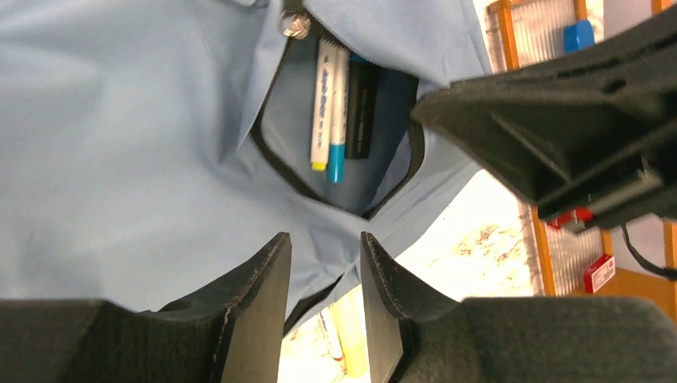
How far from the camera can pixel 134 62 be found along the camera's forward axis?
17.7 cm

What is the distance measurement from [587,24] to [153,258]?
0.61 meters

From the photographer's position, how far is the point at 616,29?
56.3 cm

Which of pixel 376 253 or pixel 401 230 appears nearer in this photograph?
pixel 376 253

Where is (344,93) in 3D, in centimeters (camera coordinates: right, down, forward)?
(0.2, -7.3, 24.9)

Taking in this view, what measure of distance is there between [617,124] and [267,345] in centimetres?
15.9

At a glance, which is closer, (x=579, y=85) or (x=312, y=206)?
(x=579, y=85)

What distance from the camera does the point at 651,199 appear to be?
5.34 inches

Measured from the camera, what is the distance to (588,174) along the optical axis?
0.15 metres

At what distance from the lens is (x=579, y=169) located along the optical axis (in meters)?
0.15

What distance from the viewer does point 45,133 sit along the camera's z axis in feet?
0.55

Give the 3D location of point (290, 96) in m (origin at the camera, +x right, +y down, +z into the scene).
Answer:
(-0.035, -0.068, 0.237)

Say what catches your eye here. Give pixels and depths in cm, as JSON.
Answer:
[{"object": "black pen", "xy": [363, 104], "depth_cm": 25.9}, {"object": "blue marker", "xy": [338, 128], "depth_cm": 25.3}]

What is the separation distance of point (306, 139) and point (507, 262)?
39.7 centimetres

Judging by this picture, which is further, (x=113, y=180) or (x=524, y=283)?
(x=524, y=283)

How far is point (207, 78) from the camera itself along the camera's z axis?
19.2cm

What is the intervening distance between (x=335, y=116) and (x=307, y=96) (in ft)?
0.08

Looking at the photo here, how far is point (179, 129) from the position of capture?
20.3cm
